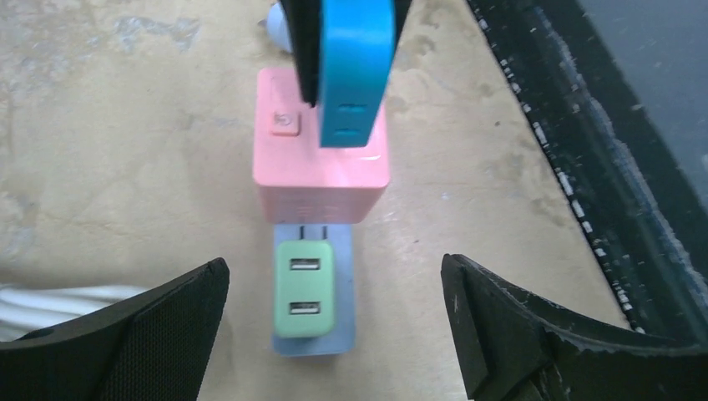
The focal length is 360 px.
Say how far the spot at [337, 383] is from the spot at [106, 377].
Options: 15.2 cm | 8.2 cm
15.2 cm

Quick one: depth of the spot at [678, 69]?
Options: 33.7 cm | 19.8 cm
33.7 cm

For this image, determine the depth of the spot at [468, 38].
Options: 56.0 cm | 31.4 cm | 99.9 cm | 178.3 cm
31.4 cm

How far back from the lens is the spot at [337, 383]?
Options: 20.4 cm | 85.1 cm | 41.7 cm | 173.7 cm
20.4 cm

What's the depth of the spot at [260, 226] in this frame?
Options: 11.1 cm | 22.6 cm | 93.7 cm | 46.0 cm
22.6 cm

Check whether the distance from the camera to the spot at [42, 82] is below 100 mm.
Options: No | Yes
No

